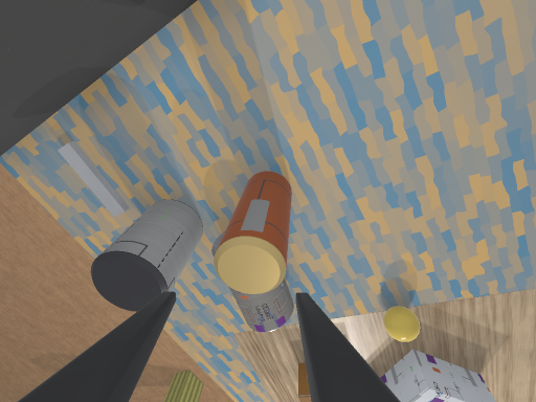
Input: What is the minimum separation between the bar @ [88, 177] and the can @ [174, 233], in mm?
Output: ~25mm
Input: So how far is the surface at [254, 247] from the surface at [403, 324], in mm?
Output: ~262mm
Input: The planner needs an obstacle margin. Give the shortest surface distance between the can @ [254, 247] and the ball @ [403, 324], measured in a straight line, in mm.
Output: ~199mm
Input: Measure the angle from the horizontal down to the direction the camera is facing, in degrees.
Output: ~62 degrees
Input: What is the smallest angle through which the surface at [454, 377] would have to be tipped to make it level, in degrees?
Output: ~90 degrees
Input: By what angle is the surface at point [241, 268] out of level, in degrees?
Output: ~0 degrees
